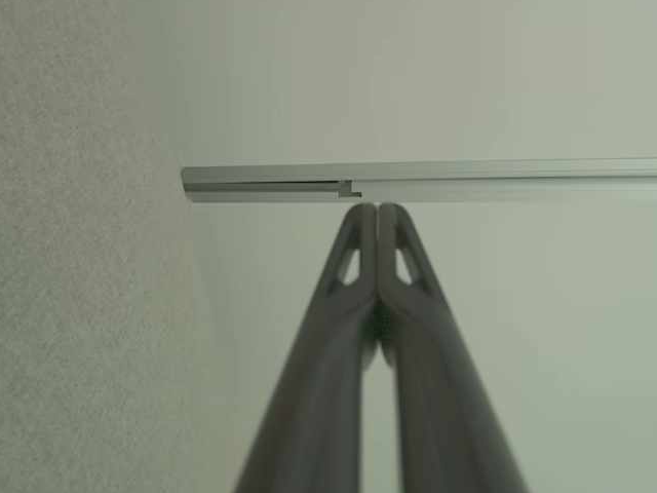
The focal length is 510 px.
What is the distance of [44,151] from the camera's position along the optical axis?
236 mm

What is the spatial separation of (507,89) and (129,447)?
0.497 m

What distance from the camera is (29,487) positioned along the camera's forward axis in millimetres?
236

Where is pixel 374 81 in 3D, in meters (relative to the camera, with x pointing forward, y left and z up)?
(0.566, -0.052, 0.191)

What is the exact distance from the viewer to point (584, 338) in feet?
2.395

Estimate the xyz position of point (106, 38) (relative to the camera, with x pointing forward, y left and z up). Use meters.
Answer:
(0.279, 0.122, 0.115)

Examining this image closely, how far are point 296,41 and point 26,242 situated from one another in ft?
1.326

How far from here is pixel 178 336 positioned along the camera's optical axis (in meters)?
0.378

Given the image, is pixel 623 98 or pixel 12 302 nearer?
pixel 12 302

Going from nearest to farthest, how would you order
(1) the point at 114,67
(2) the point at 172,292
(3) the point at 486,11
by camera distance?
1. (1) the point at 114,67
2. (2) the point at 172,292
3. (3) the point at 486,11

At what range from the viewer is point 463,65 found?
1.785 ft

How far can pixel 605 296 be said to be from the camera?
27.13 inches

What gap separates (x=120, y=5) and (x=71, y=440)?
23.3 centimetres

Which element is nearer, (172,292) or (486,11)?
(172,292)

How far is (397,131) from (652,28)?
1.015ft

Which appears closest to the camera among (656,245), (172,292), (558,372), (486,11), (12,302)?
(12,302)

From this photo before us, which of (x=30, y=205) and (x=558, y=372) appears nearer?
(x=30, y=205)

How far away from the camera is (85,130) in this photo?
26.6 cm

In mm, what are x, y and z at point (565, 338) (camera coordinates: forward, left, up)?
(735, -352, -138)

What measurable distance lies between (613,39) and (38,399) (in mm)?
593

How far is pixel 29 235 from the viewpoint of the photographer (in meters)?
0.229

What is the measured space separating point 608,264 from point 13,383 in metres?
0.677

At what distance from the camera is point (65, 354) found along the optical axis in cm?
25.6
